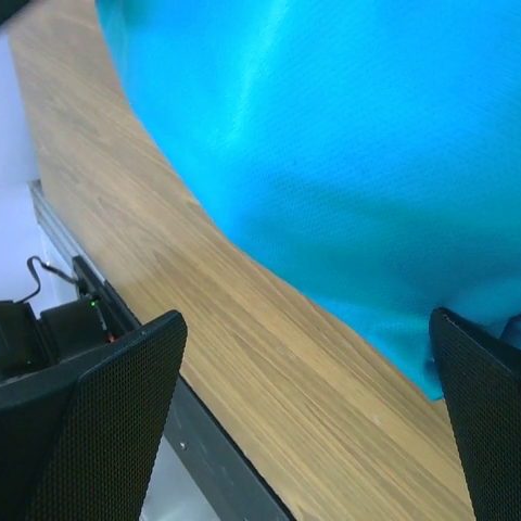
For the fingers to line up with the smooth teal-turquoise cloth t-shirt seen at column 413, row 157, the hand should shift 2.7 cm right.
